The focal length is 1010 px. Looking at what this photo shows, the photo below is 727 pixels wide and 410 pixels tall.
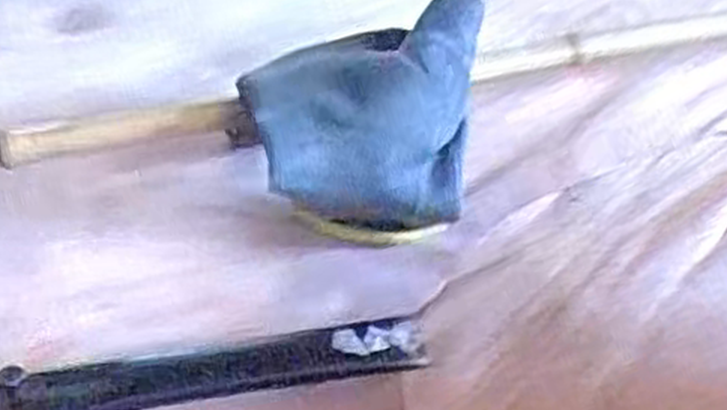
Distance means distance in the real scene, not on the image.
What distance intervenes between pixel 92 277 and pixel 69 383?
6.1 cm

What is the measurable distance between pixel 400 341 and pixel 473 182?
0.369 feet

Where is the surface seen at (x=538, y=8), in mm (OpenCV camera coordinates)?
(107, -121, 621)

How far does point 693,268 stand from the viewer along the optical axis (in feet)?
1.200

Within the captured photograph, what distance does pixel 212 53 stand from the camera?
0.572 metres

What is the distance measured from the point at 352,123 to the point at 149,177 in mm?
118

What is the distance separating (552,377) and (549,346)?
0.015 m

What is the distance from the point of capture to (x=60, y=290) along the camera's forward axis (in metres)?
0.388

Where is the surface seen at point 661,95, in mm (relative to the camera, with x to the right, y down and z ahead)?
(143, -52, 486)

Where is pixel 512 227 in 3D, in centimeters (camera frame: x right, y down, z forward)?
(6.1, 0.9, 41.6)

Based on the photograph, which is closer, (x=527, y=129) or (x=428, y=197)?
(x=428, y=197)

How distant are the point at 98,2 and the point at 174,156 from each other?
188 millimetres

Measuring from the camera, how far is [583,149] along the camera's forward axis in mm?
462

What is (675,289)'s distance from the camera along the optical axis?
35.8cm

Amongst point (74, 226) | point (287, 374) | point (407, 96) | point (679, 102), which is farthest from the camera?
point (679, 102)

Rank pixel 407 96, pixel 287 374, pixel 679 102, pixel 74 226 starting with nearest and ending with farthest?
pixel 287 374 → pixel 407 96 → pixel 74 226 → pixel 679 102

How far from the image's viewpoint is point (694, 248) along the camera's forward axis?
1.230 ft

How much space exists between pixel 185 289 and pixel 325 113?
8.8cm

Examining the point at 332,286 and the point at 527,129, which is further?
the point at 527,129

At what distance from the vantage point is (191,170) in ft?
1.485

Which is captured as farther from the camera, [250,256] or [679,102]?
[679,102]

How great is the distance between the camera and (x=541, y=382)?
1.092 feet

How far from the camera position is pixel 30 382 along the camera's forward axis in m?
0.342
